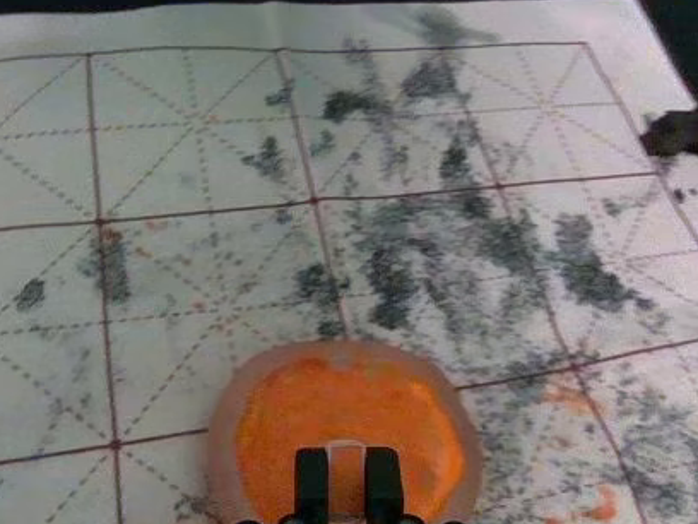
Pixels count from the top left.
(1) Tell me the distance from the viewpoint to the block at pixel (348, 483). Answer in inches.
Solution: 6.0 inches
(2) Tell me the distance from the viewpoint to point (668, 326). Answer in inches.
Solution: 12.8 inches
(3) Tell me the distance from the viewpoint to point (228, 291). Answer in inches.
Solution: 11.4 inches
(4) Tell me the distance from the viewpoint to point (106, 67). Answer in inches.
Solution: 13.3 inches
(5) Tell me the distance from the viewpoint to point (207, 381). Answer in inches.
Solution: 10.6 inches
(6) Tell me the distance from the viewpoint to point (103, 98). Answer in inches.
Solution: 12.9 inches
